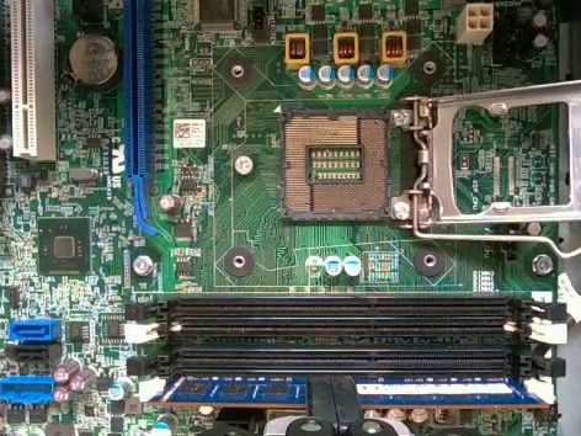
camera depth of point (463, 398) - 0.164 m
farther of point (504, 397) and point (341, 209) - point (341, 209)
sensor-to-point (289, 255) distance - 0.193 m
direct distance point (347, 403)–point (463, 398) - 0.051 m
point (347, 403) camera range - 0.138 m
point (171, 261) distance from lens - 0.196 m
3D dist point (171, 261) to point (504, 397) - 0.134 m
